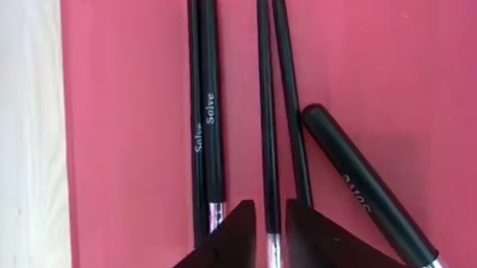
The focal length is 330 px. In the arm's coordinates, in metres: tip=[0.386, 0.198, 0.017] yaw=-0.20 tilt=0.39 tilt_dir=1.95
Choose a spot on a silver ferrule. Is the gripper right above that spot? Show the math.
Silver ferrule: pixel (275, 263)
Where the gripper would land: (282, 201)
Gap right in the picture ≈ -0.002 m
Gap up in the picture ≈ -0.023 m
Picture right, in the arm's axes = (cos(yaw), sin(yaw)) = (cos(-0.20), sin(-0.20)) = (0.980, -0.199)
Picture up, in the arm's axes = (-sin(yaw), cos(yaw)) = (0.199, 0.980)
Move = gap right × picture right + gap up × picture up = -0.002 × (0.980, -0.199) + (-0.023) × (0.199, 0.980) = (-0.007, -0.022) m
New position = tip + move = (0.386, 0.198) + (-0.007, -0.022) = (0.379, 0.176) m
Distance to move = √((-0.007)² + (-0.022)²) = 0.023 m
Lined up (within 0.02 m)? 0.023 ≥ 0.02, so no
